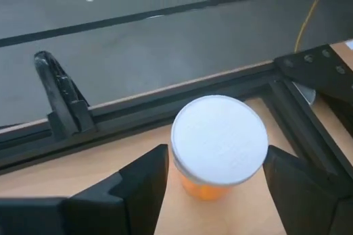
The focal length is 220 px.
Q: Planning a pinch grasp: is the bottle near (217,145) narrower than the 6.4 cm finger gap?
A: Yes
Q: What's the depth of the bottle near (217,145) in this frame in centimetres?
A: Maybe 9 cm.
